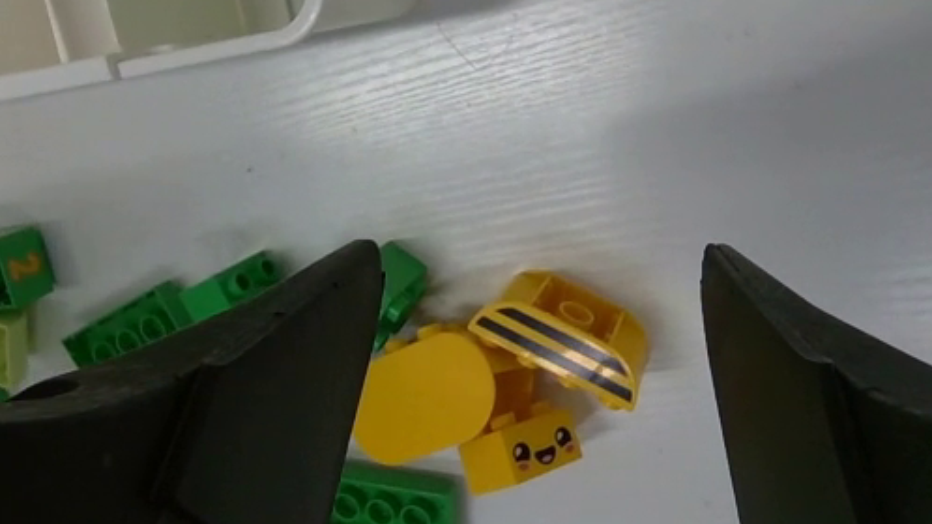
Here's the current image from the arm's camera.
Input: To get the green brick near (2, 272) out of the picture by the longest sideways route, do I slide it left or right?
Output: right
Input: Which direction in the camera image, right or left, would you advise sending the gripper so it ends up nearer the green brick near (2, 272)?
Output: left
